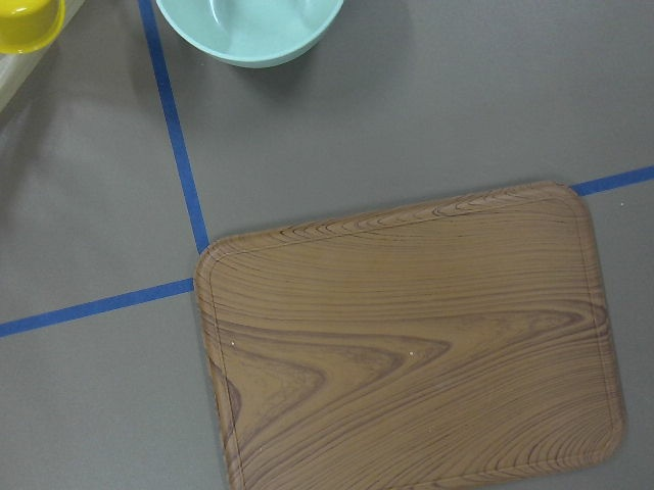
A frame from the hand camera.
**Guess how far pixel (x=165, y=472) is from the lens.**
35.4 cm

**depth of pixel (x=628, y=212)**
36.4 cm

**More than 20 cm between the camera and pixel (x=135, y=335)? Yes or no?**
yes

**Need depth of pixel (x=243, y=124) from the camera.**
36.4 cm

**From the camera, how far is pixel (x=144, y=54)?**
36.3 cm

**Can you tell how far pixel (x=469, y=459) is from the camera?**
34.7 cm

